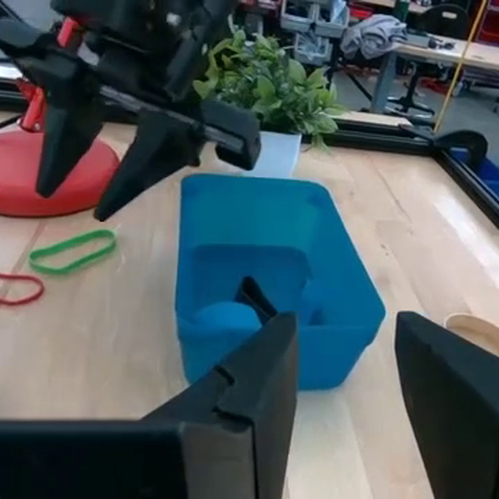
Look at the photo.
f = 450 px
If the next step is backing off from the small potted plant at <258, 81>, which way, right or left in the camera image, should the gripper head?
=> right
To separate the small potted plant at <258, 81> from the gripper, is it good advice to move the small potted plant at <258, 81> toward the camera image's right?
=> no
